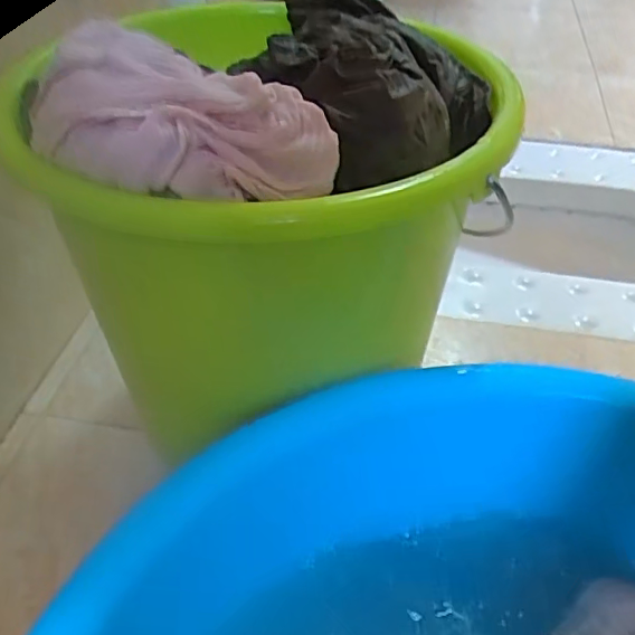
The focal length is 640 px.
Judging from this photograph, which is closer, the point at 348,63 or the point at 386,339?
the point at 348,63

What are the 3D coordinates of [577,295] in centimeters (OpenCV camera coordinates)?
(29.5, -2.5, 72.1)

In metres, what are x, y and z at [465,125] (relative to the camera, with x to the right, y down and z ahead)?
(0.094, -0.122, 0.404)

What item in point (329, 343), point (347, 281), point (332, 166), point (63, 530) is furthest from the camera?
point (63, 530)

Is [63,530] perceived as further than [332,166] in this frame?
Yes

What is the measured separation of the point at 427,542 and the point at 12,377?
1.233 ft

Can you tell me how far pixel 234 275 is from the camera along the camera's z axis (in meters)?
0.38

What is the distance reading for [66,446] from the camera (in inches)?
21.79

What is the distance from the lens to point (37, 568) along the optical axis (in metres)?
0.48

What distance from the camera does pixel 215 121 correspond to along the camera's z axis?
0.28 metres

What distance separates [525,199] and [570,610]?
2.144ft

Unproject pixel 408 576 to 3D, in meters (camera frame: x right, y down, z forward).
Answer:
(0.059, 0.168, 0.412)

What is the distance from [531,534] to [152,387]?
0.926 ft

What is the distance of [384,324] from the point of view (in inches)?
15.89

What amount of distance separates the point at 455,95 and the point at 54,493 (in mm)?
436

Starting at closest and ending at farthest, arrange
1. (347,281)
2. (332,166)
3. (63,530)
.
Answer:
(332,166)
(347,281)
(63,530)

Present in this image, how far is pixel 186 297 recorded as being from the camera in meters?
0.40

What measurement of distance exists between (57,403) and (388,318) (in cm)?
34.4

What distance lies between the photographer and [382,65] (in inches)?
12.23

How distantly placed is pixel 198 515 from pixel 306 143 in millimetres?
196

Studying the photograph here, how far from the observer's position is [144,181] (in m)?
0.28

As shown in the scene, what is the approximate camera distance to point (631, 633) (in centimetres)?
38.3
